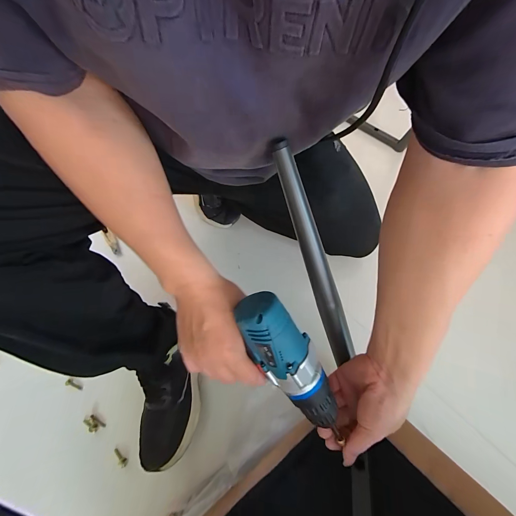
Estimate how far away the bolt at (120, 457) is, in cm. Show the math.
Edge pixels: (113, 450), (127, 464)
Physical span ≈ 3.7 cm
Span in pixels = sqrt((127 - 113)^2 + (464 - 450)^2) = 20 px
Focal length ≈ 260 px
Depth = focal length * physical span / span in pixels = 260 * 3.7 / 20 = 48.1 cm
